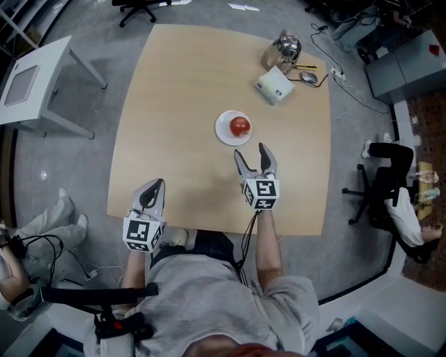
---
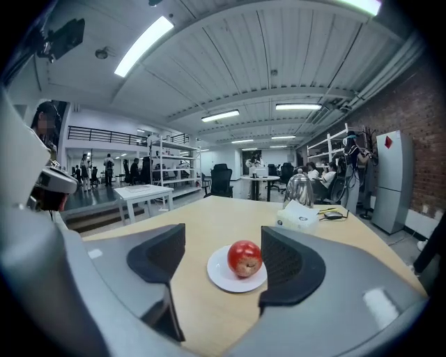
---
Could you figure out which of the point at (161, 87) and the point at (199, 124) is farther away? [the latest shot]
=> the point at (199, 124)
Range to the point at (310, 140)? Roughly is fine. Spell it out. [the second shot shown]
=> three hundred ninety-nine centimetres
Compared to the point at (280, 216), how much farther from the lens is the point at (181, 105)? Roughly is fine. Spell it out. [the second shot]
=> two hundred twenty-five centimetres
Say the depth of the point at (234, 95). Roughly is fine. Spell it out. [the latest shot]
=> two hundred twenty-six centimetres
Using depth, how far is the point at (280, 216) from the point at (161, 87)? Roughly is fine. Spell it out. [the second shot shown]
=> three hundred three centimetres
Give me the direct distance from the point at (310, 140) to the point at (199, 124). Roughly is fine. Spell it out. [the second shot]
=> five hundred seven centimetres
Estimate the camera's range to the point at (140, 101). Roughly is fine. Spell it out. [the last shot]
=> two hundred three centimetres
